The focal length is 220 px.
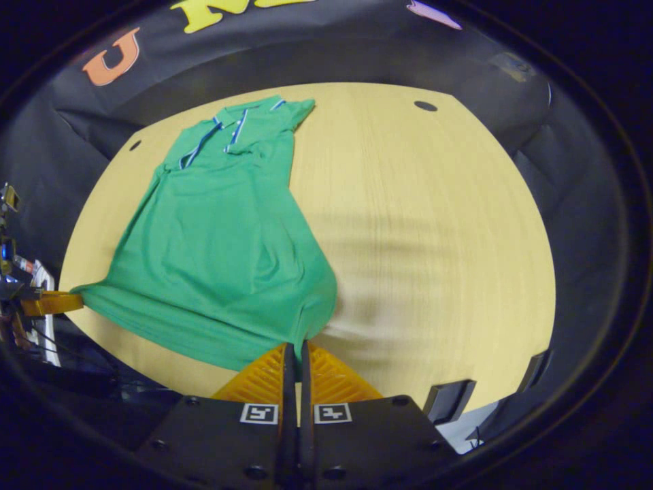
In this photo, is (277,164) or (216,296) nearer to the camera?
(216,296)

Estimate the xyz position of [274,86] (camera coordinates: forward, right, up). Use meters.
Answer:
(0.442, -0.119, 0.503)

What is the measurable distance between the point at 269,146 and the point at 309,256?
0.693ft

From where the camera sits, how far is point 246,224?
24.6 centimetres

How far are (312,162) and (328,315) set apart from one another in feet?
0.76

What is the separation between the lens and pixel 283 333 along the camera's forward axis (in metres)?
0.18

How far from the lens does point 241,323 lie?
18.7 cm

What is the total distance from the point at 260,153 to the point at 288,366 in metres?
0.31

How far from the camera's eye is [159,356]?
0.596ft

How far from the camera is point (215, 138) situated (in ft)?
1.12

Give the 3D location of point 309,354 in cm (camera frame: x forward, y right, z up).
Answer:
(12.1, -0.9, -7.8)

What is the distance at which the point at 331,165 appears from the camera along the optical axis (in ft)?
0.94

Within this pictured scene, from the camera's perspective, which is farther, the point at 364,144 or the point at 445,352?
the point at 364,144

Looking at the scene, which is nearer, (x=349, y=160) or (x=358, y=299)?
(x=358, y=299)

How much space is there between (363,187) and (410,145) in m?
0.13

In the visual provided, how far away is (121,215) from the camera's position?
290 mm

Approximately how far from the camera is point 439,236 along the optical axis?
0.23 metres

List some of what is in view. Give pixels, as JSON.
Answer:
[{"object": "black cloth wall", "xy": [332, 61]}]
